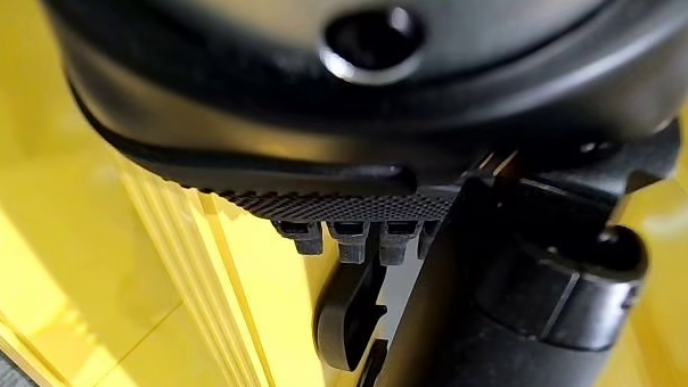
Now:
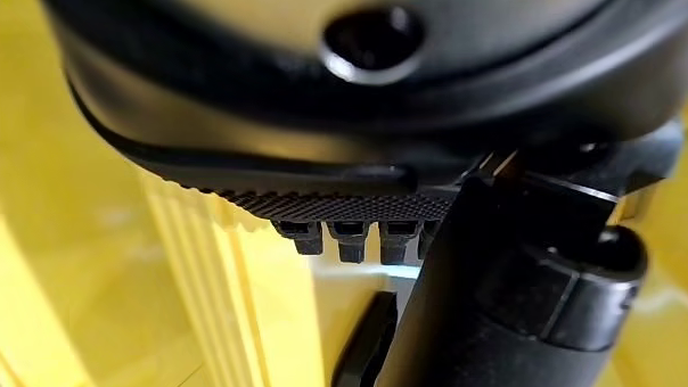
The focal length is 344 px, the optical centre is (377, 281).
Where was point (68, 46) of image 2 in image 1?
on the gripper
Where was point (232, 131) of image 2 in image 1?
on the gripper
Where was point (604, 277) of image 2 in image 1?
on the gripper
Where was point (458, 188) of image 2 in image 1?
on the gripper
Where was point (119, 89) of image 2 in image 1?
on the gripper
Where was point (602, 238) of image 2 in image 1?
on the gripper
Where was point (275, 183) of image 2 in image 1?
on the gripper
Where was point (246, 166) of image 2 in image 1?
on the gripper
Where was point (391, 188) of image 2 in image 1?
on the gripper
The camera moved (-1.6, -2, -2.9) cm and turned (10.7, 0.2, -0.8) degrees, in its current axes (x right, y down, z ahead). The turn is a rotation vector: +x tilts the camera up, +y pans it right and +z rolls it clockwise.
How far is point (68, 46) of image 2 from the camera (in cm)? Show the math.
In image 1: it moves with the camera, so can't triangulate
Depth ≈ 5.5 cm
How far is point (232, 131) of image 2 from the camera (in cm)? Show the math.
In image 1: it moves with the camera, so can't triangulate
Depth ≈ 6.5 cm
